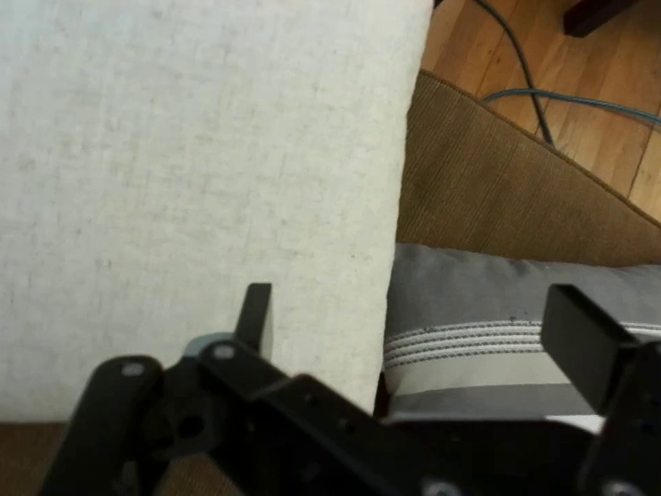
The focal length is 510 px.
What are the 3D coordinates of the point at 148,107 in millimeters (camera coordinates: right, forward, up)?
(-89, 242, 68)

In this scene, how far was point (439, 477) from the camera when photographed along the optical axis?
72 mm

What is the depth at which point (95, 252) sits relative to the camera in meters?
0.244

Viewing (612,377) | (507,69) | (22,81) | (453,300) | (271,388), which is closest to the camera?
(271,388)

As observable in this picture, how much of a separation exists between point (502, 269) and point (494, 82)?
69.7cm

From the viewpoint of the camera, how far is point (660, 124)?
1.119 meters

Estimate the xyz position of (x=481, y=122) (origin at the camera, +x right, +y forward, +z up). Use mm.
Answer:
(150, 511, 125)

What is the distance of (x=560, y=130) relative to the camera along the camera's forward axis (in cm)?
105.5

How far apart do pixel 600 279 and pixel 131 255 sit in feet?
1.288

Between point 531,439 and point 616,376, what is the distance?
0.049 meters

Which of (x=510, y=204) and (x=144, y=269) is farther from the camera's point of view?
(x=510, y=204)

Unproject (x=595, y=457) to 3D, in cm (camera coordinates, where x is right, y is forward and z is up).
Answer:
(3.9, 7.7, -3.1)

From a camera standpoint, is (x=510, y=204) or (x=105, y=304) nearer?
(x=105, y=304)

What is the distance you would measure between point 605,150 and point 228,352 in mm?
1162

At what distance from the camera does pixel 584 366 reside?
14.0cm

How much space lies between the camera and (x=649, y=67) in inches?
44.15

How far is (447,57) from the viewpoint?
99.1 centimetres

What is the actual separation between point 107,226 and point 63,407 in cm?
11.8

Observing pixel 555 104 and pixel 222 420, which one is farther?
pixel 555 104

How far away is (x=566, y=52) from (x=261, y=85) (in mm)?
1012

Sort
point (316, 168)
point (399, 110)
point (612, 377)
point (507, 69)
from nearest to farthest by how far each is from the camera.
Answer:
point (612, 377) < point (316, 168) < point (399, 110) < point (507, 69)

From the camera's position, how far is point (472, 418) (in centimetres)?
38.4

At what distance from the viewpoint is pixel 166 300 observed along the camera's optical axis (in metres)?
0.261
